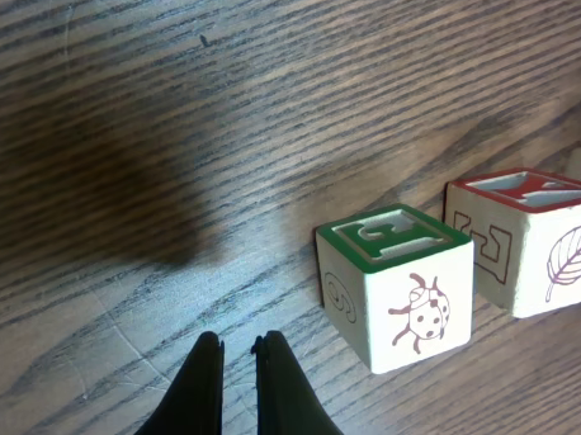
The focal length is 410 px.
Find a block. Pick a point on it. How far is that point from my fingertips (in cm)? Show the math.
Where the fingertips would meet: pixel (232, 353), depth ~ 9.5 cm
Block: pixel (396, 259), depth ~ 9.7 cm
Ahead = object depth - fingertip depth = 9.7 - 9.5 = 0.2 cm
Right of the fingertips ~ 3.9 cm
Down from the fingertips ~ -2.2 cm
Total distance = sqrt(ahead**2 + right**2 + down**2) = sqrt(0.2**2 + 3.9**2 + (-2.2)**2) = 4.5 cm
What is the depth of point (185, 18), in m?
0.095
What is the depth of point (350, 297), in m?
0.104
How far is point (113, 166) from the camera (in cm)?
10.2
